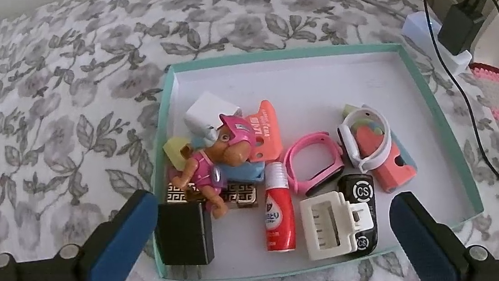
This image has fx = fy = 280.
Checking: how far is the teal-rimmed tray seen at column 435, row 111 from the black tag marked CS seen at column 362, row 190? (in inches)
Around 5.5 inches.
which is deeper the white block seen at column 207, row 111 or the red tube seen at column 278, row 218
the white block
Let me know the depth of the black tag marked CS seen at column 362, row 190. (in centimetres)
Estimated at 21.7 centimetres.
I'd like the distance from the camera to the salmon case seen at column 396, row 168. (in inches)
The depth is 9.3 inches.
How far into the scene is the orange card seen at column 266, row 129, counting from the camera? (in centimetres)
About 25.4 centimetres.
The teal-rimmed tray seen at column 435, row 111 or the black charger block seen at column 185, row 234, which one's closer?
The closer one is the black charger block.
